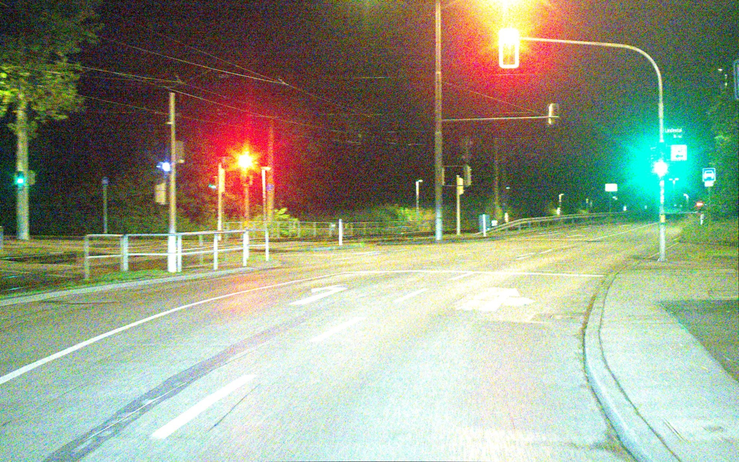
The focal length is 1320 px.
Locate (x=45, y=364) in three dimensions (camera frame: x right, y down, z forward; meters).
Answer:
(-3.12, 1.34, 12.81)

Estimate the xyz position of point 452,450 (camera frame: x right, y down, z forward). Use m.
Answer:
(0.56, 1.44, 8.55)

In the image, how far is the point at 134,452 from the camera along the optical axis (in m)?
8.25

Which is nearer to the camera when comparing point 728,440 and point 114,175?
point 728,440

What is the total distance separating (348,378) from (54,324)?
6.61 metres

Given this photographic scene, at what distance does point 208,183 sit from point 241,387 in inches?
2348

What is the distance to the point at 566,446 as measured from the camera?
28.3ft

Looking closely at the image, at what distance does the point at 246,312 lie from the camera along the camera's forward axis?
61.9 ft

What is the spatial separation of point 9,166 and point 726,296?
58757 mm

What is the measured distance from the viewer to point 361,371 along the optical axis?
12.4 meters

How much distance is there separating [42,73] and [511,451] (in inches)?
1593

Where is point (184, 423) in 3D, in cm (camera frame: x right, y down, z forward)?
(-129, 138, 931)

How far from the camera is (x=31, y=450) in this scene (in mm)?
8237

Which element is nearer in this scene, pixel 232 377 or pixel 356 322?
pixel 232 377

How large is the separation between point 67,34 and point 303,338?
31.8 metres

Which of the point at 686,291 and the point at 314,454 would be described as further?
the point at 686,291

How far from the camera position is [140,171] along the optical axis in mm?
68380

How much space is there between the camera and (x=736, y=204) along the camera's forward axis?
63.0 metres

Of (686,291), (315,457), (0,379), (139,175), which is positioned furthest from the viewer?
(139,175)

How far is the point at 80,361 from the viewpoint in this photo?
12.9m

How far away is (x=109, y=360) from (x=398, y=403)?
149 inches

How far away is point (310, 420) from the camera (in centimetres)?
955

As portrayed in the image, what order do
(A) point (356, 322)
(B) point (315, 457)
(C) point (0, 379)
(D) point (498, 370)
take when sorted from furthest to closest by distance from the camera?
(A) point (356, 322)
(D) point (498, 370)
(C) point (0, 379)
(B) point (315, 457)
